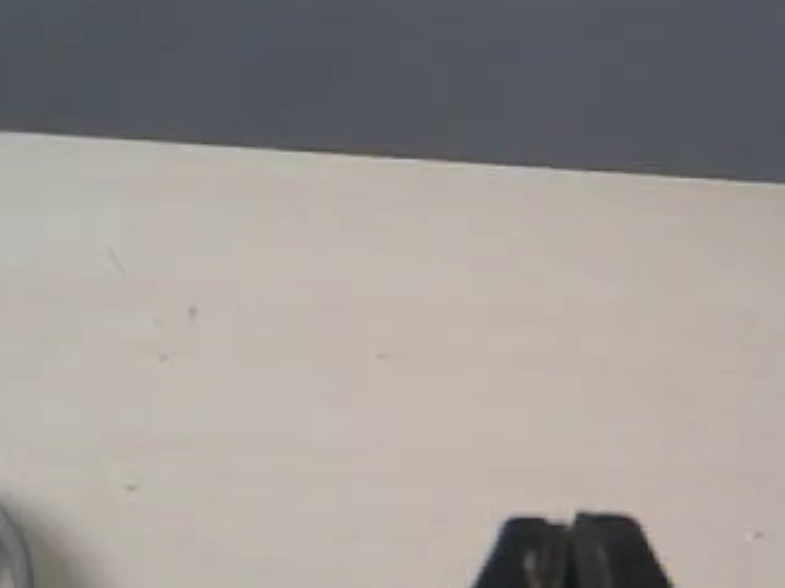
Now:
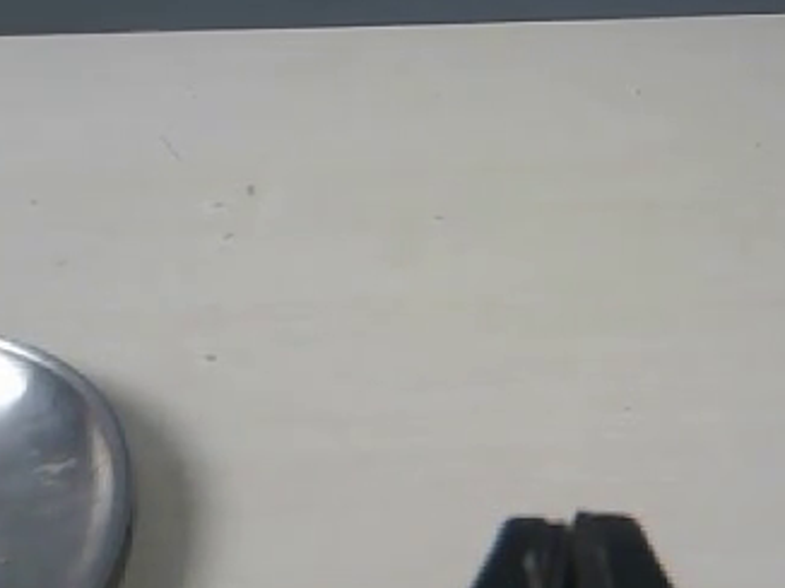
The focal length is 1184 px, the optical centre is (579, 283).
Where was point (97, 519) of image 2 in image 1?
out of view
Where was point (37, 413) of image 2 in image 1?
out of view
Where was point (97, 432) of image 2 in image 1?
[4, 560]
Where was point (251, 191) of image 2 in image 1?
[194, 315]
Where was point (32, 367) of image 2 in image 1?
out of view
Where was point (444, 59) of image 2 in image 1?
[402, 196]
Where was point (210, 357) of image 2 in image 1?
[132, 488]
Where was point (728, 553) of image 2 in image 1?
out of view
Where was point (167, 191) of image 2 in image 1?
[107, 307]
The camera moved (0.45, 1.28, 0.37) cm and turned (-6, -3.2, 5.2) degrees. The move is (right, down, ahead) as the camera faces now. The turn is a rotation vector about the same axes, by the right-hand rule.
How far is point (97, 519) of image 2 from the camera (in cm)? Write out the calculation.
In image 1: out of view, so can't triangulate
Depth ~ 34.2 cm
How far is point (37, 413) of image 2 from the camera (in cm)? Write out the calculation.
In image 1: out of view, so can't triangulate
Depth ~ 37.5 cm
